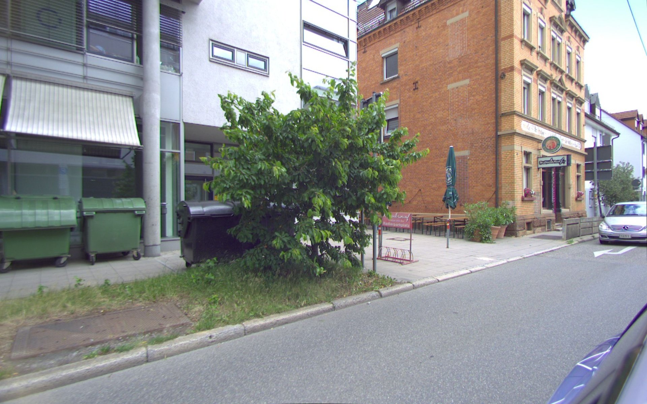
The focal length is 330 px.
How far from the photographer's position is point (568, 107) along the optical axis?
61.4 ft

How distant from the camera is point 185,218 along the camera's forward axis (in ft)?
22.1

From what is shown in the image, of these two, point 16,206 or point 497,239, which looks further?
point 497,239

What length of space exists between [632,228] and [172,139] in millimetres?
15812

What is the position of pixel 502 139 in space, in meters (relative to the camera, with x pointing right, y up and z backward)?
(8.01, 2.46, -14.65)

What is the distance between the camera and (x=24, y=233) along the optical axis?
6716mm

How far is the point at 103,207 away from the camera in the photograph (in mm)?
7538

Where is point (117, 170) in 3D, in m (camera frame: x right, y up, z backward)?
(-7.82, 1.03, -12.98)

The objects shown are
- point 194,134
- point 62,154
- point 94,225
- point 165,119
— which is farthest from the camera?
point 194,134

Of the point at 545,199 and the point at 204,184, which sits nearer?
the point at 204,184

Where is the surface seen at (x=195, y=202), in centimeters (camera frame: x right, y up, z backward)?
(-247, -8, -668)

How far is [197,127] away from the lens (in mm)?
10613

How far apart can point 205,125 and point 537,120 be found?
49.0 feet

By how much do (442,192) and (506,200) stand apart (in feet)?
10.8

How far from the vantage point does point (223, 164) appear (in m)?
4.97

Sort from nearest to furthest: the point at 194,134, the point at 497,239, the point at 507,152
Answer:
1. the point at 194,134
2. the point at 497,239
3. the point at 507,152

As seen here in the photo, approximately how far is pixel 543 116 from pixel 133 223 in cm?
1839

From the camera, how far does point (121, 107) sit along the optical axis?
325 inches

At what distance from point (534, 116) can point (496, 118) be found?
2052 mm

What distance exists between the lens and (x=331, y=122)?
544cm

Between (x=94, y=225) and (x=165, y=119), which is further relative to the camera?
(x=165, y=119)

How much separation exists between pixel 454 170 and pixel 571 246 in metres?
4.91

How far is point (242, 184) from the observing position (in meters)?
5.24
